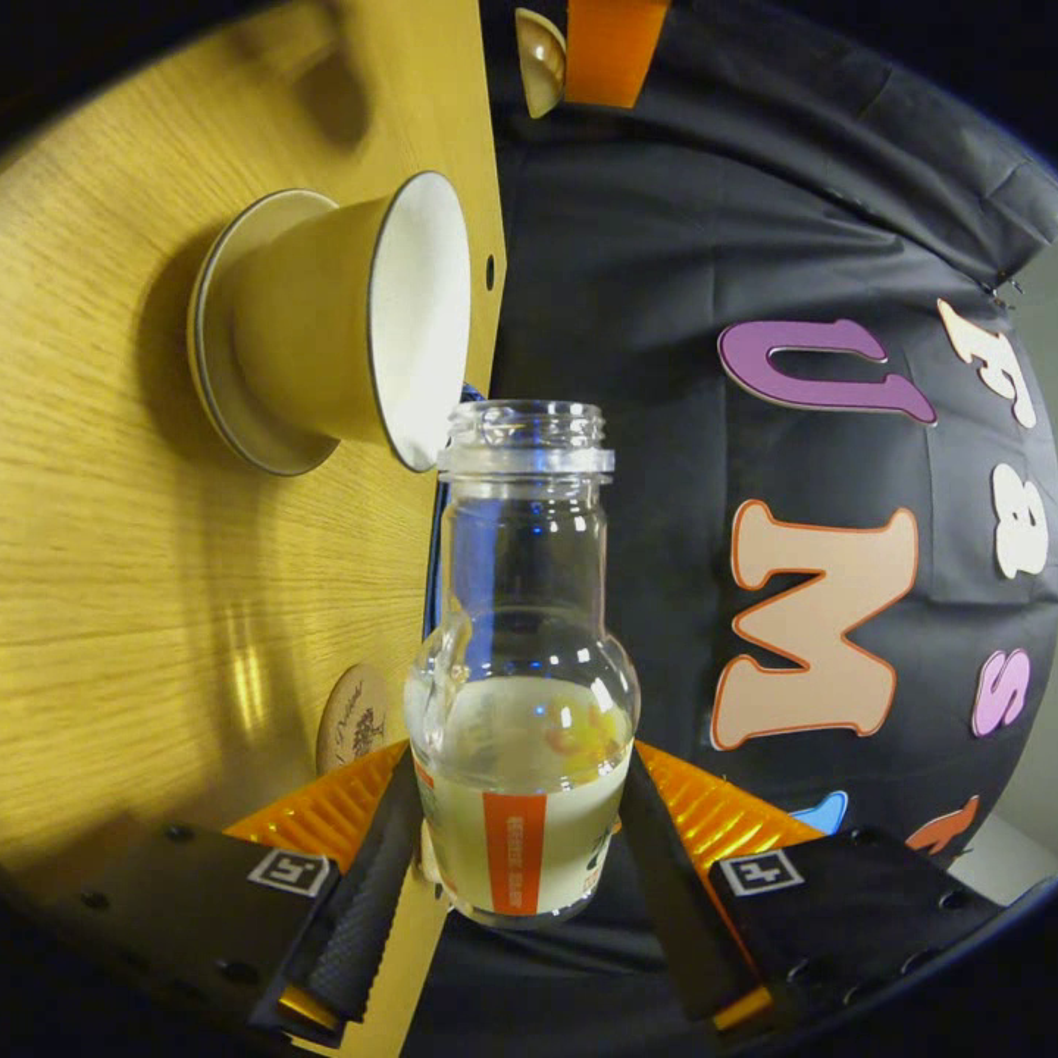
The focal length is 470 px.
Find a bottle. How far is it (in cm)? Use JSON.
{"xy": [523, 681], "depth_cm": 8.9}
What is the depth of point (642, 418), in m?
0.57
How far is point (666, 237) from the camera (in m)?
0.60
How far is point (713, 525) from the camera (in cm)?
54.6
